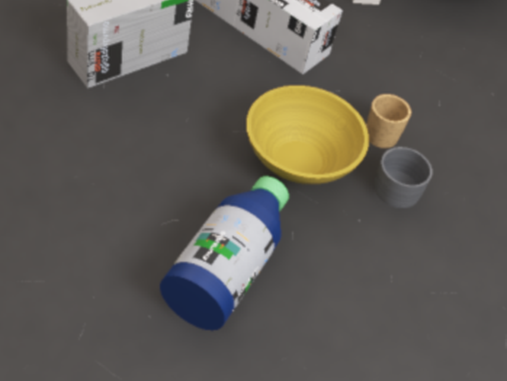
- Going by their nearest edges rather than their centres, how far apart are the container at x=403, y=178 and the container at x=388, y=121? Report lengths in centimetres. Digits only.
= 2.5
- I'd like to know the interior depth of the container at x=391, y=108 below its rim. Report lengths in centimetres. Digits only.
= 3.5
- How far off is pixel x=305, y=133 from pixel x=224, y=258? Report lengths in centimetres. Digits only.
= 20.3
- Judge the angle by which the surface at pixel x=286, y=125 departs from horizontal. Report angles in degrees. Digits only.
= 45
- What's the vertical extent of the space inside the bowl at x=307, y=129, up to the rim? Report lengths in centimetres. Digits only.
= 4.1
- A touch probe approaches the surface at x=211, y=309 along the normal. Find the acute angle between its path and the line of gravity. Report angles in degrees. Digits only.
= 89
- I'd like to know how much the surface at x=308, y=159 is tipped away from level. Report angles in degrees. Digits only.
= 0
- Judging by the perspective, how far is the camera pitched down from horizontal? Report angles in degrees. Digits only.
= 51
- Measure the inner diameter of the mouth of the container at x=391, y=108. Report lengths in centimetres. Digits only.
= 3.2
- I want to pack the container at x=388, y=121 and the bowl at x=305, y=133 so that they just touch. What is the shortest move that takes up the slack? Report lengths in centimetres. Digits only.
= 2.1
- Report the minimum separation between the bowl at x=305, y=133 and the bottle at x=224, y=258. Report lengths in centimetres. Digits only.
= 1.3
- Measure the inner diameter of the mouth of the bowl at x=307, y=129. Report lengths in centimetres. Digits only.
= 10.2
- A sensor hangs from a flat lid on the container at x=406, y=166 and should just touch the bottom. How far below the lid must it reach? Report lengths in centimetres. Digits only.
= 3.0
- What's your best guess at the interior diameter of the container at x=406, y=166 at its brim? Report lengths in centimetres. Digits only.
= 4.2
